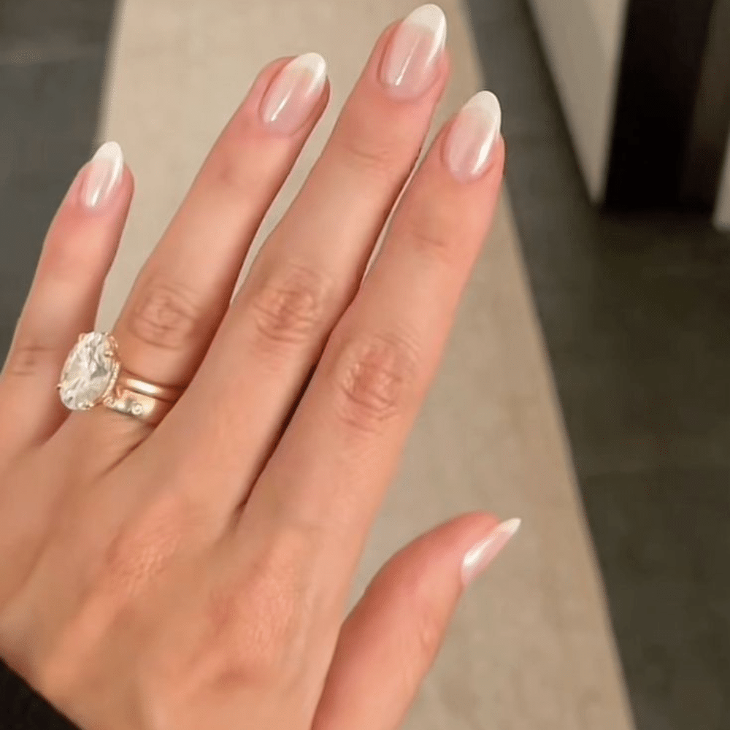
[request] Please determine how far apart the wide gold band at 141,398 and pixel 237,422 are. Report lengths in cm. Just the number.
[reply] 2.1
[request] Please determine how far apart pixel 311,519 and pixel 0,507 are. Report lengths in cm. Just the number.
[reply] 5.8
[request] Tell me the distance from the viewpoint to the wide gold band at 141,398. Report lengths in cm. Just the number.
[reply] 25.5
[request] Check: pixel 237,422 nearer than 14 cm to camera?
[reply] No.
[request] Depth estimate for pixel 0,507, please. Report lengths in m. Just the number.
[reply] 0.255
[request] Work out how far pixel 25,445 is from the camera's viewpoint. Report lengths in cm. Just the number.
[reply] 26.4
